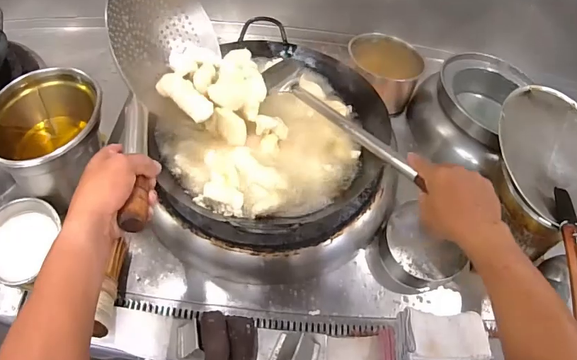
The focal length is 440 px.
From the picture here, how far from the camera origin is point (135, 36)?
67.4 cm

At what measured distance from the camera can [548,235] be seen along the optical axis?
718 millimetres

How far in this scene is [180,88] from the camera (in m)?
0.690

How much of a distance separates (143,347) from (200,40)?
55.1cm

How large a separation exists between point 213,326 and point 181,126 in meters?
0.340

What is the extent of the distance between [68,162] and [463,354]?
72.9 centimetres

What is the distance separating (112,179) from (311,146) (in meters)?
0.405

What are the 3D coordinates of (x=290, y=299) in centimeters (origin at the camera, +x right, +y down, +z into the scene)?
(0.3, 22.3, 79.2)

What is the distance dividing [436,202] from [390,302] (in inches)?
15.48

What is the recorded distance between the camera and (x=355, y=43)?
102.3cm

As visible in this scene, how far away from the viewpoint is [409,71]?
40.03 inches

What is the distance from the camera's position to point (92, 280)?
376 mm

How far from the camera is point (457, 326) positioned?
658mm

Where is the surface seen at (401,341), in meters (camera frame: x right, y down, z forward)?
(0.174, 0.250, 0.626)

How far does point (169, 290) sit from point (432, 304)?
498 mm

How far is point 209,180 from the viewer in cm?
69.0

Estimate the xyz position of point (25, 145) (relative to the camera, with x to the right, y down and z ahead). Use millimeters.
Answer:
(-504, -67, 726)

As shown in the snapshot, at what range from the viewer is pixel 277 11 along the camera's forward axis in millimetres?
1284
